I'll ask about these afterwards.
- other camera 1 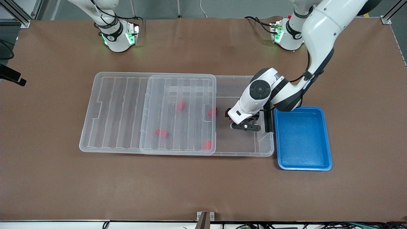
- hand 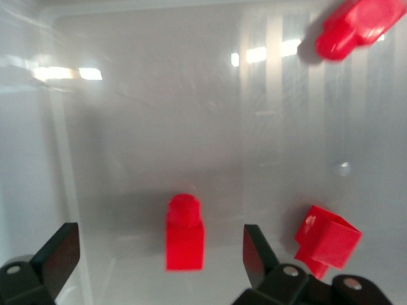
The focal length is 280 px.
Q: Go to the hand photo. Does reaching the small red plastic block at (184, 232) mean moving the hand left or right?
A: Right
